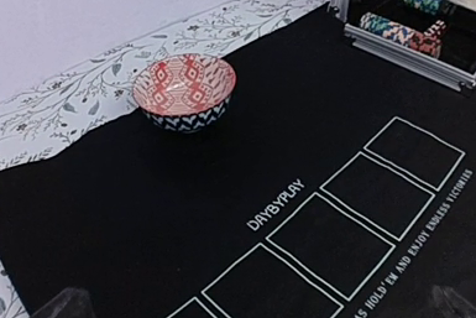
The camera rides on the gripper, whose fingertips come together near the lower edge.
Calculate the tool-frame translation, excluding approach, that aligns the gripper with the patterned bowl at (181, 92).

left: 94 mm; down: 123 mm

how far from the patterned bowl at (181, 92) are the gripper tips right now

436 mm

